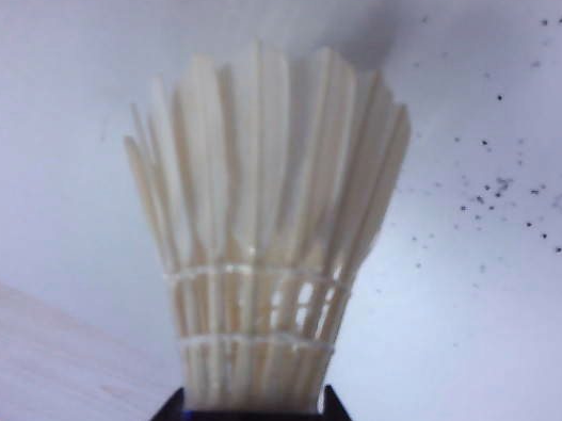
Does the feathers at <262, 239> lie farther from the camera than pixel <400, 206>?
nope
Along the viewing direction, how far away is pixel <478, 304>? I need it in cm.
about 15.8 centimetres
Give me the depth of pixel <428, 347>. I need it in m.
about 0.167 metres
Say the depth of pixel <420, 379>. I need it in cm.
about 17.3 centimetres
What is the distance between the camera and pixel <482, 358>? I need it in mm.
about 167 millimetres
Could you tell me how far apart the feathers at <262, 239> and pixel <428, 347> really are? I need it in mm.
about 108 millimetres
